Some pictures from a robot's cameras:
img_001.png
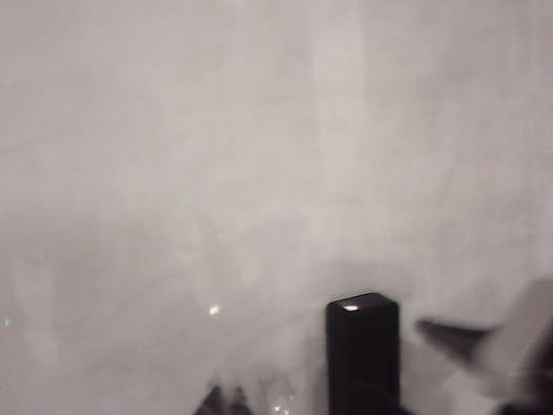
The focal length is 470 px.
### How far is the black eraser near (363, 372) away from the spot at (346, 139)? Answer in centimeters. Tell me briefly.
17.0cm

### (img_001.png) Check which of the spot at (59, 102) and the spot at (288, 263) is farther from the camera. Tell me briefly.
I'd go with the spot at (288, 263).

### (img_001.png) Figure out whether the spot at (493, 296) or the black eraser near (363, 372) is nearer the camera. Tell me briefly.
Looks like the black eraser near (363, 372).

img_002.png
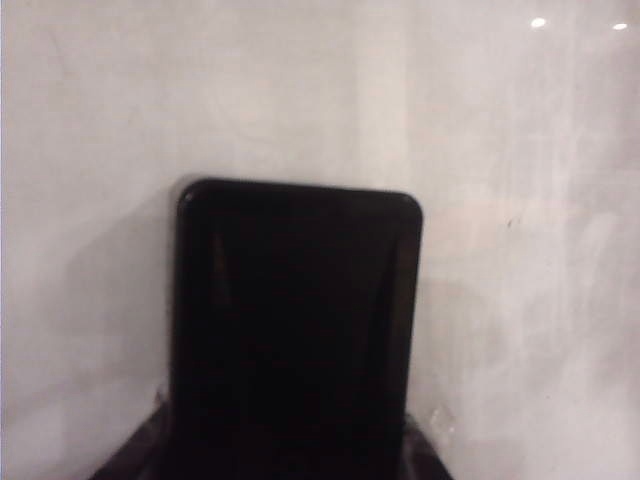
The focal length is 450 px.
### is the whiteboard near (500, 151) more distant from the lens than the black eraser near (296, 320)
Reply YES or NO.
YES

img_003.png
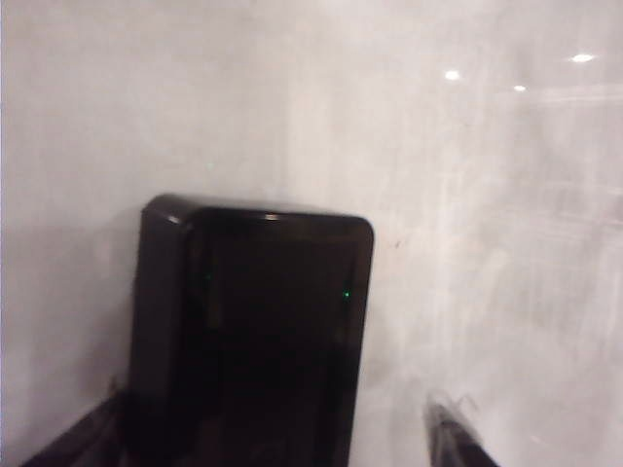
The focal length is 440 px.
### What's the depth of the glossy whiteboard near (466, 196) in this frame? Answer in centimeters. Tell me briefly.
17.2cm.

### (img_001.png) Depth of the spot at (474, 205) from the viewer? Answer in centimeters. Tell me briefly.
Estimated at 41.1cm.

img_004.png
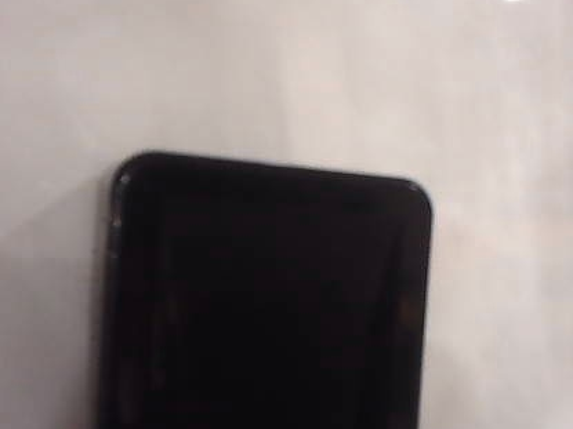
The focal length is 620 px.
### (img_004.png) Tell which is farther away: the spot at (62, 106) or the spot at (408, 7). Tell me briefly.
That's the spot at (408, 7).

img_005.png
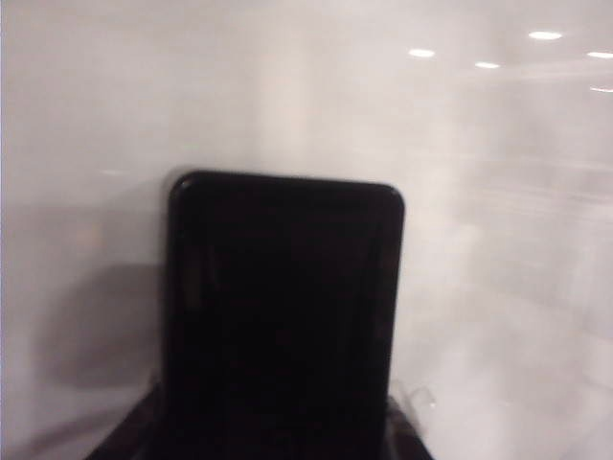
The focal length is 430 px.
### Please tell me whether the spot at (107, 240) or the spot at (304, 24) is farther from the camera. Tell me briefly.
the spot at (304, 24)

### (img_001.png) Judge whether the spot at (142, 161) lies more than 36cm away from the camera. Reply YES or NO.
NO

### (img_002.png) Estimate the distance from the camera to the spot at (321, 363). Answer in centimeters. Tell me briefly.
Somewhere near 10.5cm.

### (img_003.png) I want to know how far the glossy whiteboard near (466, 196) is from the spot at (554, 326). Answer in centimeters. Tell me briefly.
Around 10.8cm.

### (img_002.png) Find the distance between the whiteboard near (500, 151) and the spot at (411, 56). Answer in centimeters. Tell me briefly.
Roughly 4.3cm.

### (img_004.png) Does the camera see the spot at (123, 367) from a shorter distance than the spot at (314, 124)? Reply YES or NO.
YES

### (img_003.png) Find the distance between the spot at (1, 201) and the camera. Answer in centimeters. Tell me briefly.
Maybe 8.7cm.

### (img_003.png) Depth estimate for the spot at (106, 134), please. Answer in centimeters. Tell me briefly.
Looks like 9.5cm.

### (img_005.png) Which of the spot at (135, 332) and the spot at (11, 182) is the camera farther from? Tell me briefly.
It would be the spot at (135, 332).

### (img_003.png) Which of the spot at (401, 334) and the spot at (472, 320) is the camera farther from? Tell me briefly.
The spot at (472, 320) is the more distant one.

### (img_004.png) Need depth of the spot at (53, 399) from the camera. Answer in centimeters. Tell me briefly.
I'd say 10.3cm.

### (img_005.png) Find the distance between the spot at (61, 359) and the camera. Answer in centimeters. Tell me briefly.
Maybe 9.7cm.

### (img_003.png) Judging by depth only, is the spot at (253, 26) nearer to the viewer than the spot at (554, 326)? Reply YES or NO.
YES

